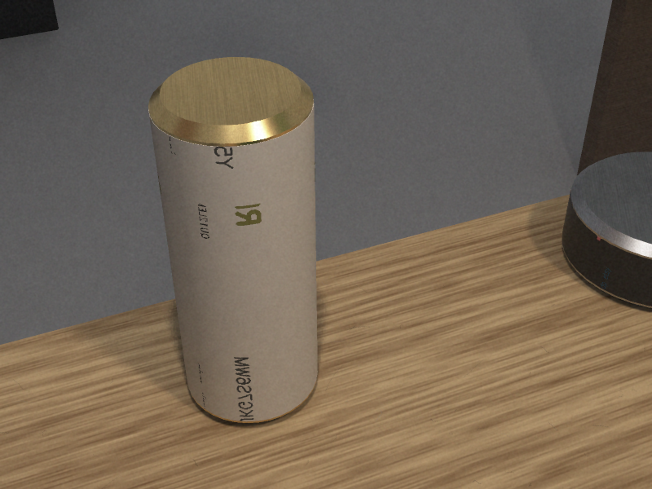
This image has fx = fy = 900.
The point at (x=276, y=242) is how far from the can at (x=240, y=231) in cm?
=> ~1.4 centimeters.
What distance separates the can at (x=240, y=231) from the camera in cm?
=> ~29.1 centimeters.
what's the real distance the point at (x=482, y=68) to the point at (x=520, y=390)
(in cm)
=> ~176.1 centimeters.
How far does the camera sit from the point at (x=258, y=373) in cm?
=> ~33.2 centimeters.
For this image, is the point at (x=148, y=24) less than 100 centimeters away from the camera?
=> No.
Please determine how far apart the point at (x=150, y=236) and the point at (x=258, y=373) are. (in cm)
=> ~126.2 centimeters.
Check whether the distance from the camera to the point at (x=520, y=390) exceeds 23 centimeters.
=> Yes.
